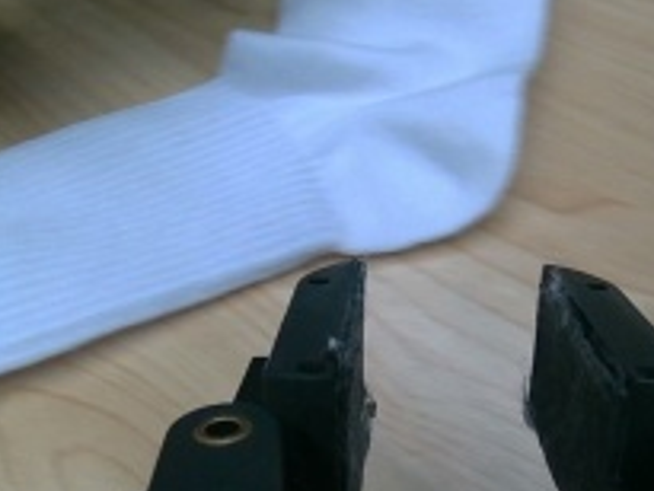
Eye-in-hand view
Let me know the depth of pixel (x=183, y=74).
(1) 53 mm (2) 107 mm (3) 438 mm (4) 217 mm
4
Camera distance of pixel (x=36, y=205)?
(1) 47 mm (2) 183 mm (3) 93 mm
2
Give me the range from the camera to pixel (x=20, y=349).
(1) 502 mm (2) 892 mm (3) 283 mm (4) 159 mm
4
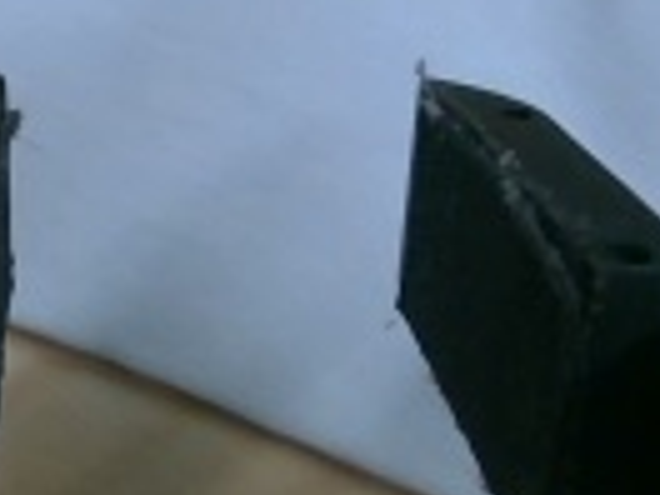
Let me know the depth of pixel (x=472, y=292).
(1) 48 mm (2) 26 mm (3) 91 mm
3
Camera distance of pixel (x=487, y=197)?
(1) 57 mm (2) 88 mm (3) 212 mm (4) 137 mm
2
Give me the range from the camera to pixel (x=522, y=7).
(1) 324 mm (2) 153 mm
2
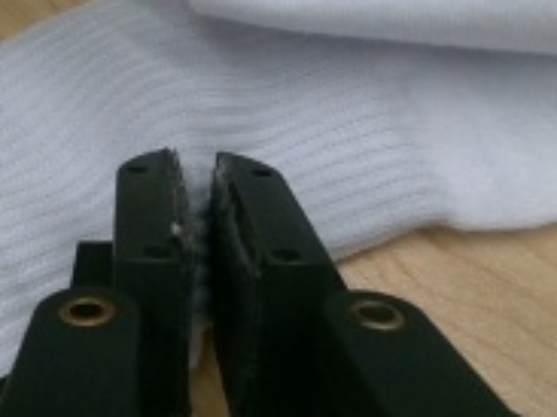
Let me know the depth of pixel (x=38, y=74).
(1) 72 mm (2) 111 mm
2
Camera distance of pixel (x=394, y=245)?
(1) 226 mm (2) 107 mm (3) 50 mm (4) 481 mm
2
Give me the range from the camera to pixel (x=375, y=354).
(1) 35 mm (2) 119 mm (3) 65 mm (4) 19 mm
3
